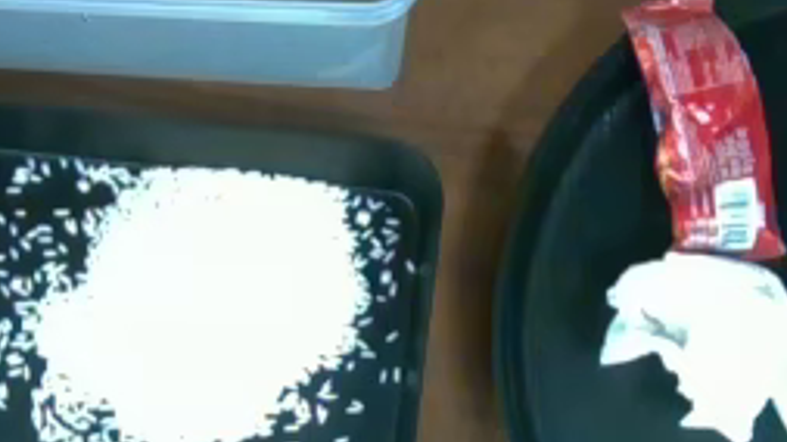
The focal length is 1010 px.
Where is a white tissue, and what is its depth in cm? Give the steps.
Location: (707, 315)
Edges: (614, 288), (781, 378)
Span in pixels = sqrt((781 - 614)^2 + (378 - 288)^2) = 190 px
Actual span: about 7.9 cm
Depth = focal length * actual span / span in pixels = 1010 * 7.9 / 190 = 42.0 cm
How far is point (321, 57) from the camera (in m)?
0.424
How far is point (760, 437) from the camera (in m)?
0.443
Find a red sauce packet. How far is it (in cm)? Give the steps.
Location: (713, 160)
Edges: (660, 142), (763, 119)
Span in pixels = sqrt((763 - 660)^2 + (142 - 119)^2) = 106 px
Actual span: about 4.6 cm
Depth = focal length * actual span / span in pixels = 1010 * 4.6 / 106 = 43.8 cm
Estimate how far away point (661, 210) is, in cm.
45.7
